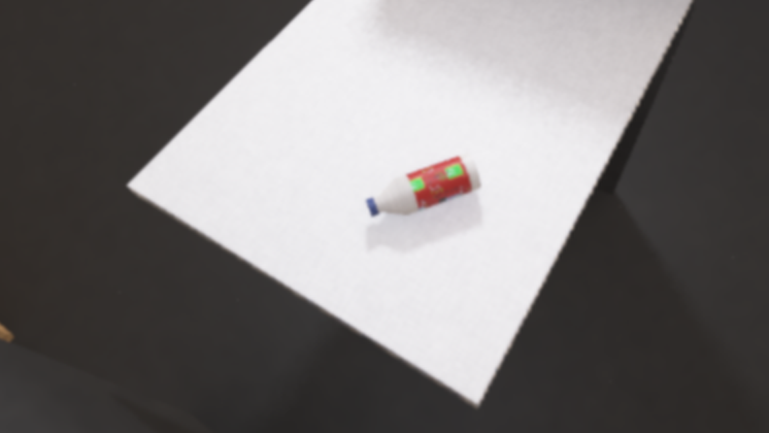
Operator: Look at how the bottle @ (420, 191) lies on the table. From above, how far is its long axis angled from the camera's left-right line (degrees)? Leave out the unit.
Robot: 19
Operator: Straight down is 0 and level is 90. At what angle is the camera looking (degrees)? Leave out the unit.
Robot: 29
